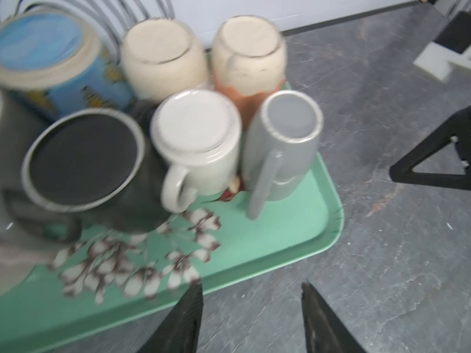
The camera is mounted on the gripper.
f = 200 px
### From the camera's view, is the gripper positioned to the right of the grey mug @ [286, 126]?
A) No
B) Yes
A

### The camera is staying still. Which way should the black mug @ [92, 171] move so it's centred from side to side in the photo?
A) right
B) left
A

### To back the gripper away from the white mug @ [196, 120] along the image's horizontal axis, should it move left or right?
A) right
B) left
A

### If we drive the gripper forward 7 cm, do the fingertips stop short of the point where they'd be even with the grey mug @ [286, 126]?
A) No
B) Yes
B

